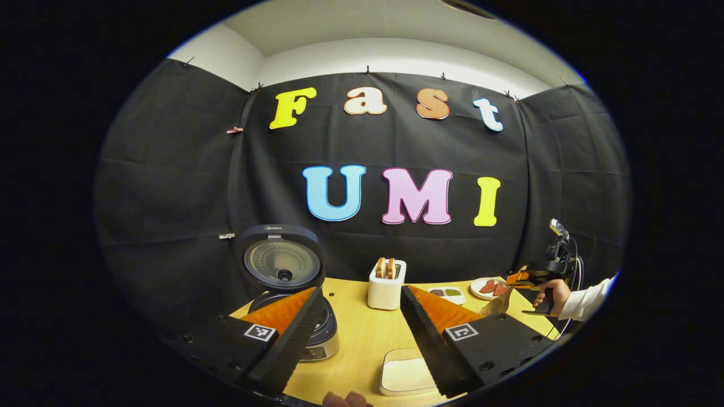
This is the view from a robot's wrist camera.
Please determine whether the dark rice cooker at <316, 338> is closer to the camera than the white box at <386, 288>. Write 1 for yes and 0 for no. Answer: 1
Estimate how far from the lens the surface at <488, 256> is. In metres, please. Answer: 0.875 m
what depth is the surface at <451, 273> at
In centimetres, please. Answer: 90.4 cm
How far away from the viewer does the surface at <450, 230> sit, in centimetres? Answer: 88.0 cm
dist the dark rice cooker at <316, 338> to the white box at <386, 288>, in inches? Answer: 14.1 in
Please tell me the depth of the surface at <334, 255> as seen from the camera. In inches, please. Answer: 37.5 in
